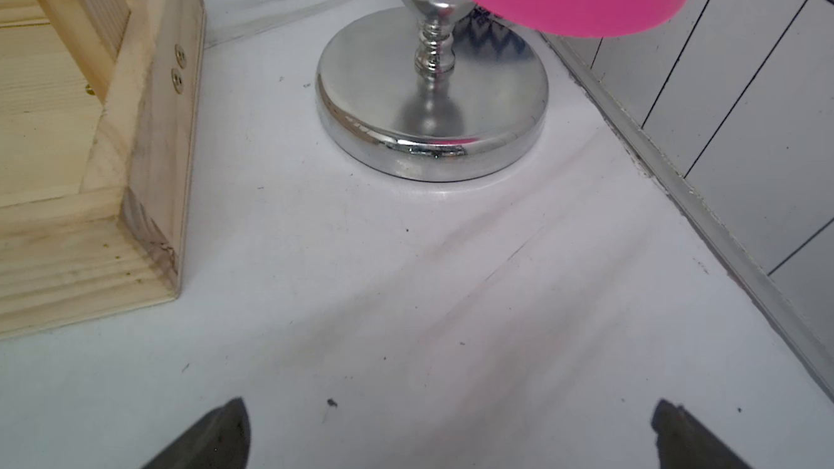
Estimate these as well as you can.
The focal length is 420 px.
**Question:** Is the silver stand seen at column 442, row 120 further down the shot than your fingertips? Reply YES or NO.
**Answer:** NO

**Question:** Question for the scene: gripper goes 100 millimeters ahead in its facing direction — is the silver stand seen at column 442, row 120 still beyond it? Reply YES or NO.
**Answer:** YES

